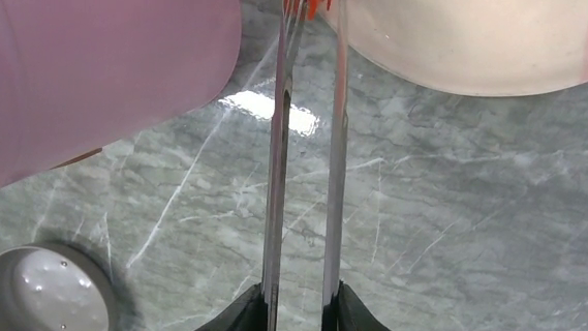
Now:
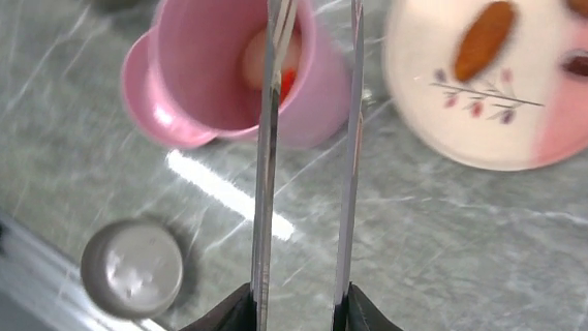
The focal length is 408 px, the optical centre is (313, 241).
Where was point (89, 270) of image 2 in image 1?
[4, 312]
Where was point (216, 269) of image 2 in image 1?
[148, 286]
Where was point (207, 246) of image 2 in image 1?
[127, 261]
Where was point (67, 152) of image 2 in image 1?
out of view
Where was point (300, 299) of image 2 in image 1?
hidden
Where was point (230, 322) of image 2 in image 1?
on the gripper
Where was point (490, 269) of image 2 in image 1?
[524, 253]
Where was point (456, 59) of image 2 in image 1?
out of view
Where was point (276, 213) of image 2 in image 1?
[192, 210]
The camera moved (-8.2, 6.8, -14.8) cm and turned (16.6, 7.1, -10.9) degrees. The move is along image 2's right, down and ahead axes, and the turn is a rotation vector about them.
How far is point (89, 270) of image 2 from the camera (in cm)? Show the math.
Same point in image 1: (4, 312)
Lens distortion: small
Without the rotation = (4, 312) rotated by (-16.6, -7.1, 10.9) degrees = (-138, 379)
Parallax in x = -138 − 89 = -227 px
Pixels from centre = -138 − 313 = -451 px
Depth = (focal length × move right − pixels from centre × move ahead) ÷ parallax = (408 × (-8.2) − (-451) × (-14.8)) ÷ (-227) = (-3345.6 − 6674.8) ÷ (-227) = -10020.4 ÷ (-227) = 44.1 cm
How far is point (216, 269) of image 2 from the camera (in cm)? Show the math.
Same point in image 1: (148, 286)
Lens distortion: small
Without the rotation = (148, 286) rotated by (-16.6, -7.1, 10.9) degrees = (53, 377)
Parallax in x = 53 − 216 = -163 px
Pixels from centre = 53 − 313 = -260 px
Depth = (focal length × move right − pixels from centre × move ahead) ÷ parallax = (408 × (-8.2) − (-260) × (-14.8)) ÷ (-163) = (-3345.6 − 3848) ÷ (-163) = -7193.6 ÷ (-163) = 44.1 cm
